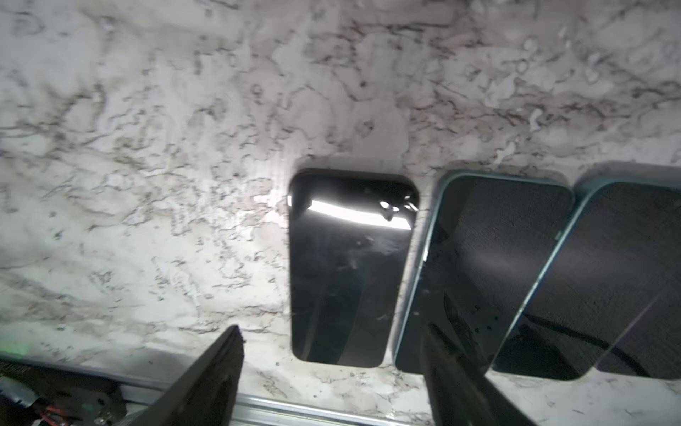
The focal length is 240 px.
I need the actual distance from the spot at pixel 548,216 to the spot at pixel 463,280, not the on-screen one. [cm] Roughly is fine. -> 6
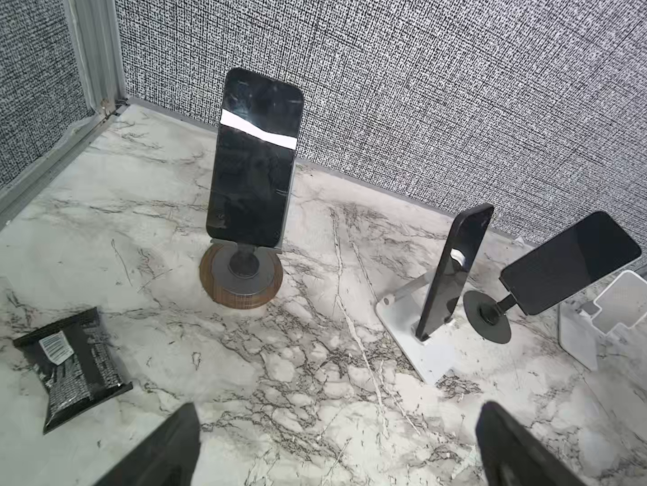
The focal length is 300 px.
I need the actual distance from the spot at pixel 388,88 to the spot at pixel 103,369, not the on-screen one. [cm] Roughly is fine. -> 50
